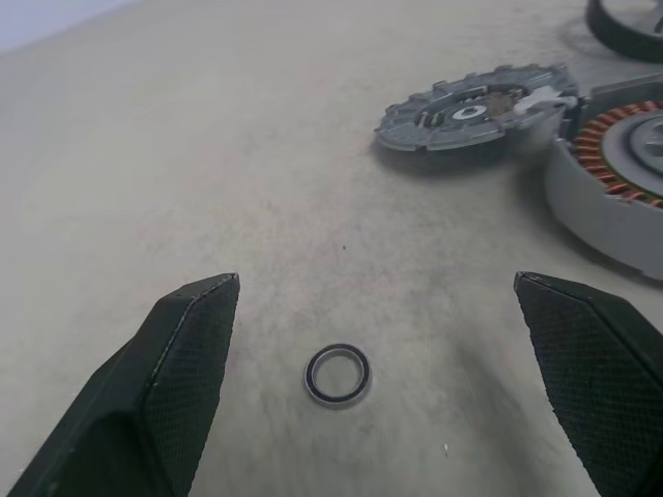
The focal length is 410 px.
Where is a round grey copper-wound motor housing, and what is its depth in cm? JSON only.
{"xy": [463, 113], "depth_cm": 18.7}
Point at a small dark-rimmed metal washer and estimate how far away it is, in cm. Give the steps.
Position in the image: (339, 349)
Edges: (311, 394), (366, 358)
Size in pixels = √((366 - 311)² + (394 - 358)²) = 66 px
Physical size ≈ 1.9 cm
Depth = focal length · physical size / size in pixels = 410 · 1.9 / 66 = 11.8 cm
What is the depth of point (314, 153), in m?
0.207
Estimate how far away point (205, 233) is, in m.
0.180
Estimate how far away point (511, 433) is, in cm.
10.1
